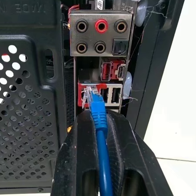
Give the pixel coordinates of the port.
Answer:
(82, 92)

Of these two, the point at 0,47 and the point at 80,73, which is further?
the point at 80,73

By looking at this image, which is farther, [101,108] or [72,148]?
[101,108]

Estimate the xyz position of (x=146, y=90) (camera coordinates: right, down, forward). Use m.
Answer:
(0.035, -0.006, 0.134)

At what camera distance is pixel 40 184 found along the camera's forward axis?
0.189 m

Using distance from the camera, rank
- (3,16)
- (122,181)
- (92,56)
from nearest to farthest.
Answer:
1. (122,181)
2. (3,16)
3. (92,56)

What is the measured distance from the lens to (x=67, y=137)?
0.071 meters

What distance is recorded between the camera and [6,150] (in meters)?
0.150

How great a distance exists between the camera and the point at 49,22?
0.328 ft

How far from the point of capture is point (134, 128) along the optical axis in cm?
15.4

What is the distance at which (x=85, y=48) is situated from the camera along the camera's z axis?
11.0cm

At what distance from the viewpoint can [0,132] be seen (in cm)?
13.8

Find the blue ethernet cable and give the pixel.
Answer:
(100, 139)

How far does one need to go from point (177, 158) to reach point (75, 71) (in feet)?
0.768

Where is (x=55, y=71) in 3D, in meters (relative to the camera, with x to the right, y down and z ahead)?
(-0.028, -0.018, 0.116)

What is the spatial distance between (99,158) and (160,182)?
24 mm

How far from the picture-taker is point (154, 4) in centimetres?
10.4

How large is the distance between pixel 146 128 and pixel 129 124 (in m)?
0.084

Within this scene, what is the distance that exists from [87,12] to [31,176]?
0.165 metres
